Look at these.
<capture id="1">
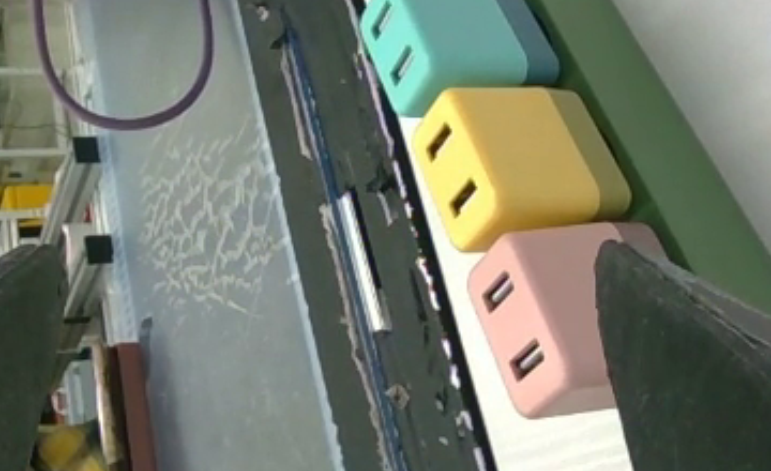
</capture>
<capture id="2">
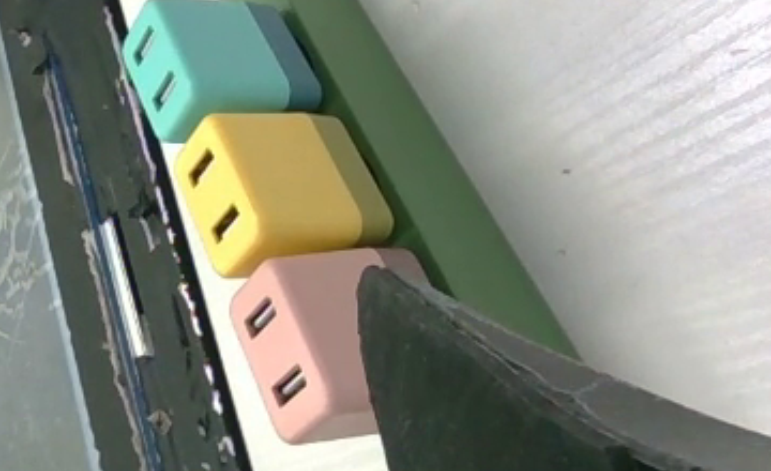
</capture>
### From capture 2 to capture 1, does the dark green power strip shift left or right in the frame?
Right.

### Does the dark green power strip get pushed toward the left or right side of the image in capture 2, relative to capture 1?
Left.

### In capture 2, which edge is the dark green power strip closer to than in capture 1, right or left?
Left.

